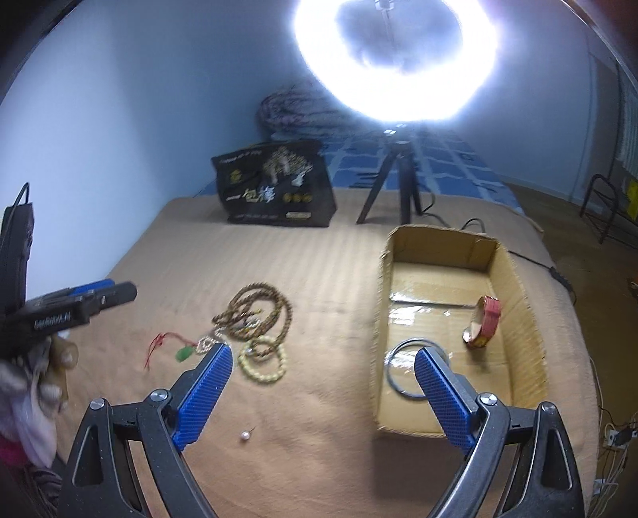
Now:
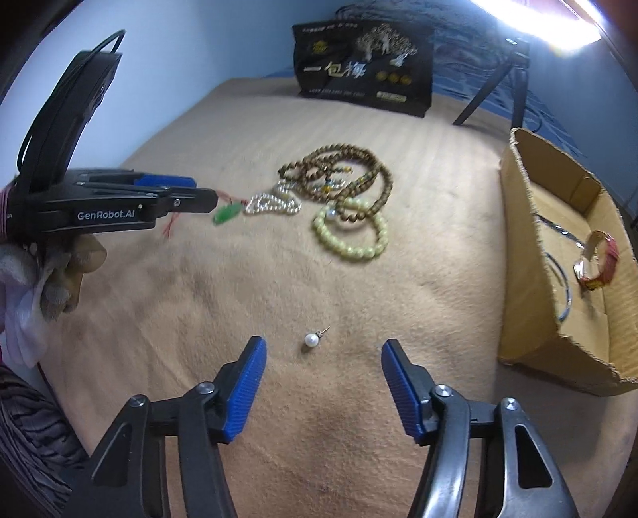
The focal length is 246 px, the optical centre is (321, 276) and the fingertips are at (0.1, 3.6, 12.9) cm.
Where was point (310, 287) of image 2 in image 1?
[241, 403]
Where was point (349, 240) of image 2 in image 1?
[262, 368]
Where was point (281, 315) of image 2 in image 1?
[226, 422]
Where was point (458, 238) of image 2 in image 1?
[340, 351]
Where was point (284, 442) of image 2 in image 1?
[240, 493]
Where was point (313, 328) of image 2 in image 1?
[246, 428]
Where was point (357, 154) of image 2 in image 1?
[267, 292]
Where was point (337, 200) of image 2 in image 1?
[252, 340]
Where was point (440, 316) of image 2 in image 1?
[324, 412]
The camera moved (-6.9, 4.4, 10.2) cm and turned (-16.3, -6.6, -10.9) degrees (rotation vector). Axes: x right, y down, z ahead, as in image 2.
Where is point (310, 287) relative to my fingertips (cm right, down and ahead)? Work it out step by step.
Match in image 1: (241, 403)
Lens distortion: too large to triangulate
Depth by eye: about 17.0 cm
Right of the camera = (x - centre x) * depth / focal length = (310 - 321) * 17.0 / 246 = -0.8 cm
Down from the camera = (y - centre y) * depth / focal length = (287 - 276) * 17.0 / 246 = 0.8 cm
Offset = (right, down, depth) - fingertips = (-0.8, 0.8, 17.0) - (0.1, 3.6, 12.9) = (-0.9, -2.8, 4.1) cm
Is that point where the fingertips would close? no
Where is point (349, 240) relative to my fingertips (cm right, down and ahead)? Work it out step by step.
Match in image 1: (262, 368)
Lens distortion: too large to triangulate
Depth by eye: about 18.7 cm
Right of the camera = (x - centre x) * depth / focal length = (349 - 321) * 18.7 / 246 = 2.1 cm
Down from the camera = (y - centre y) * depth / focal length = (240 - 276) * 18.7 / 246 = -2.7 cm
Offset = (right, down, depth) - fingertips = (2.1, -2.7, 18.7) - (0.1, 3.6, 12.9) = (2.0, -6.3, 5.8) cm
Is that point where the fingertips would close? no
